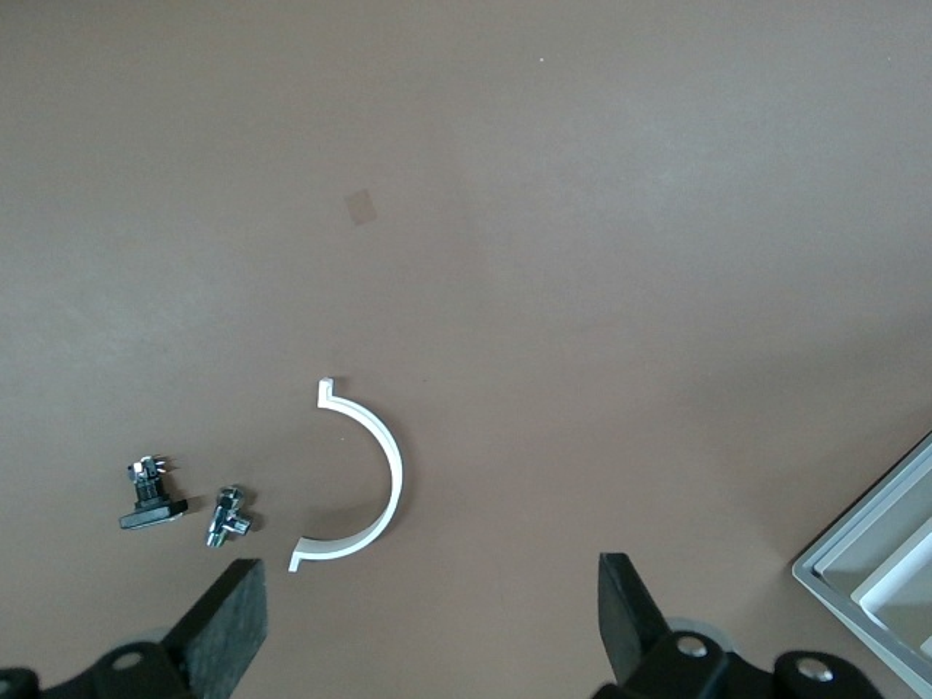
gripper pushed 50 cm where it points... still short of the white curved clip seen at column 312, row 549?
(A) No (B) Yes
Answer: (A)
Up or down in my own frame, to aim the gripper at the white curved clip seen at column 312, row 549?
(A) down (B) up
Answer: (A)
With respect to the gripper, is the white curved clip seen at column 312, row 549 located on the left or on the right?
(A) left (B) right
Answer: (A)
